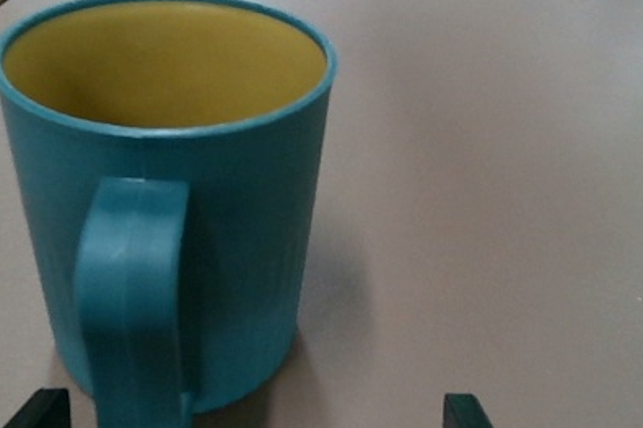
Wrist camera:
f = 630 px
Compute the lateral displacement of the cup from the center of the fingertips. Report lengths in cm. Answer in JSON. Use signs: + is right.
Answer: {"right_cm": -1.5}
on the wrist cam picture how far up or down is the cup from where the fingers aim
Report lengths in cm. Answer in JSON. Use signs: + is up.
Answer: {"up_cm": 6.1}
